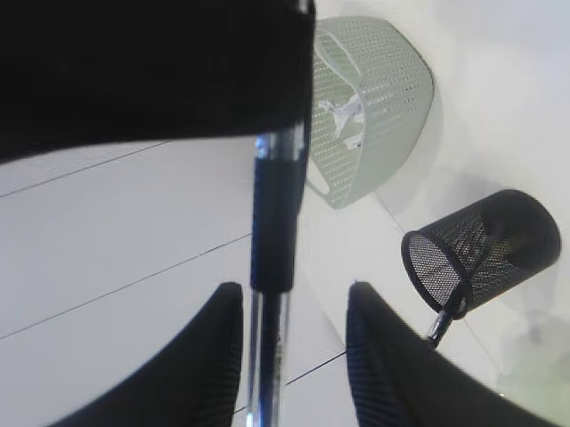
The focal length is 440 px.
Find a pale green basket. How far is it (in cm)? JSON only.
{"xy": [374, 90], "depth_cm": 39.6}
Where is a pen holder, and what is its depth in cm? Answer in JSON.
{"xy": [484, 245], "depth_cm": 35.2}
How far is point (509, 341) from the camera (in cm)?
47.6
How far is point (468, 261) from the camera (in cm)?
34.4
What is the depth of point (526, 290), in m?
0.422
